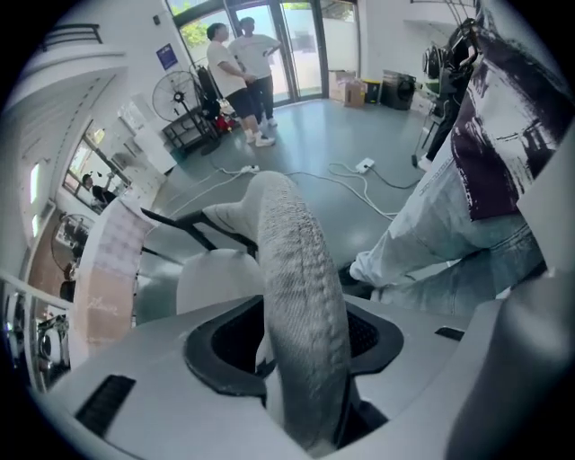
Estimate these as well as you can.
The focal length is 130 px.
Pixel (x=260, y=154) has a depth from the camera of 162 cm.
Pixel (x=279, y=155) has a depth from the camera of 152 cm.
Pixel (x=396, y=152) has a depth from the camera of 127 cm.
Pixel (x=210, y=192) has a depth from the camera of 143 cm.
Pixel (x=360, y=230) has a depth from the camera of 93 cm.
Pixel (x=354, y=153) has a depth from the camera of 134 cm.
